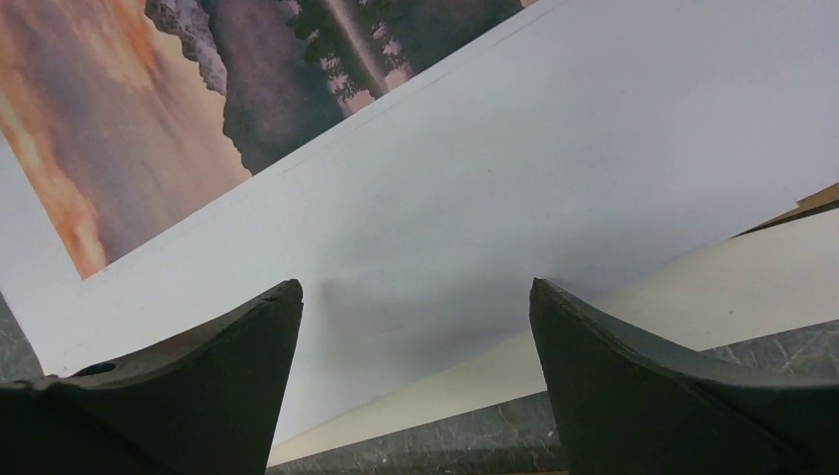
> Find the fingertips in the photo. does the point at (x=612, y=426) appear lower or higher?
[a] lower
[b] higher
a
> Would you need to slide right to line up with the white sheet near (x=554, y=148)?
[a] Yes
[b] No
a
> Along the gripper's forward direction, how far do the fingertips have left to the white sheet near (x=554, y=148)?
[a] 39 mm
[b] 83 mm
a
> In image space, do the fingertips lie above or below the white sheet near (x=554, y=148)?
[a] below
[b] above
a
